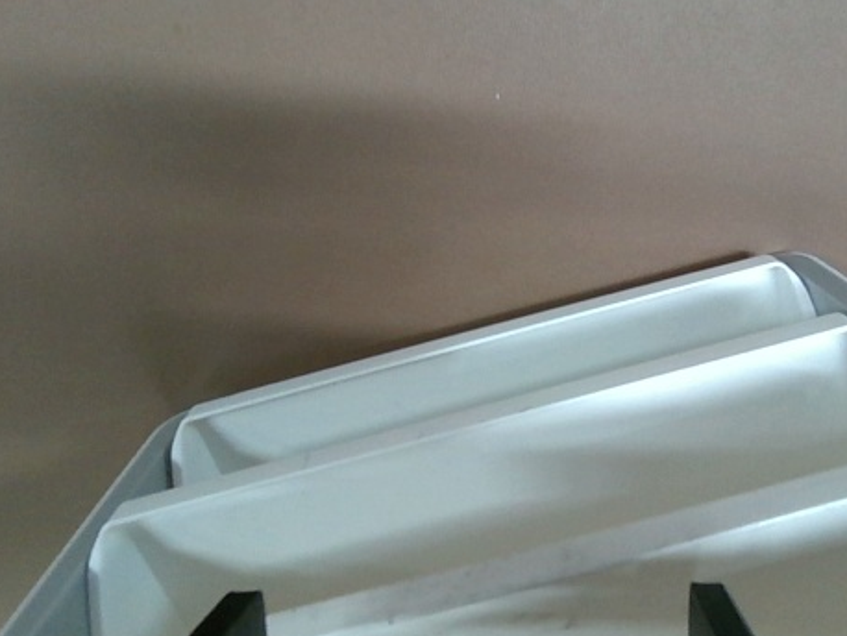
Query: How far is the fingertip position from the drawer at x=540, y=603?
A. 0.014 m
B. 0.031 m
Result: A.
